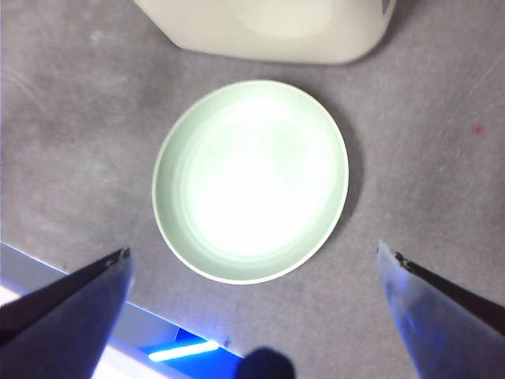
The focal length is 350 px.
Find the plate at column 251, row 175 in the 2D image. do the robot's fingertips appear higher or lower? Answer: Lower
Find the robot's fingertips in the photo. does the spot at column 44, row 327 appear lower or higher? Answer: Lower
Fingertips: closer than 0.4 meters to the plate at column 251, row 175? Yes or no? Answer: Yes
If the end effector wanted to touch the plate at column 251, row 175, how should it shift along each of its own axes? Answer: Left by 0.007 meters; down by 0.045 meters; forward by 0.224 meters
